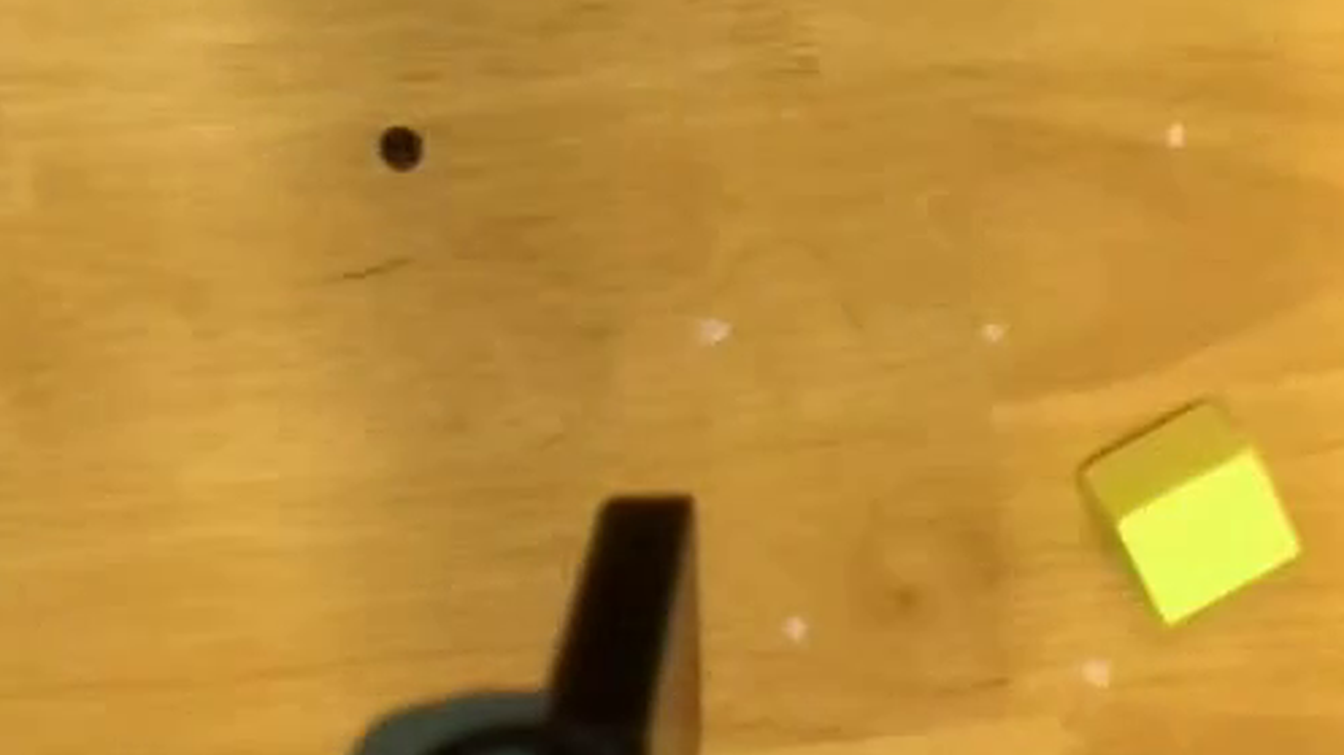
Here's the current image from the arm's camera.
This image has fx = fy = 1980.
What gripper opening do I need for the yellow block near <1177, 483>? (in metres) Digits only. 0.037
